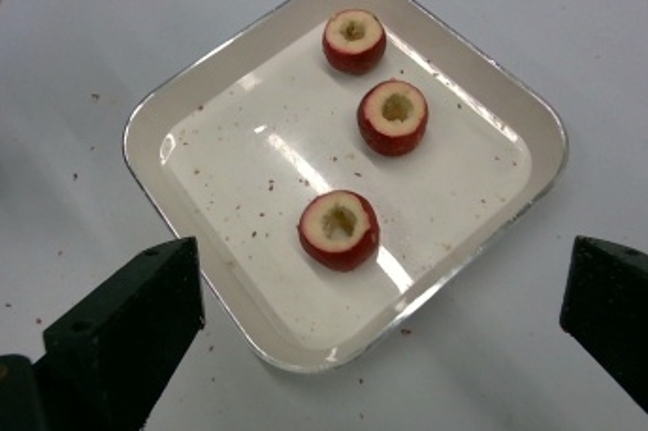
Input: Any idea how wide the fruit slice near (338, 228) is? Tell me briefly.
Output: 30 mm, roughly.
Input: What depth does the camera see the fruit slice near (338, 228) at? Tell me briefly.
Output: Maybe 158 mm.
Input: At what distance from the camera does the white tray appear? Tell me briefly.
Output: Around 192 mm.
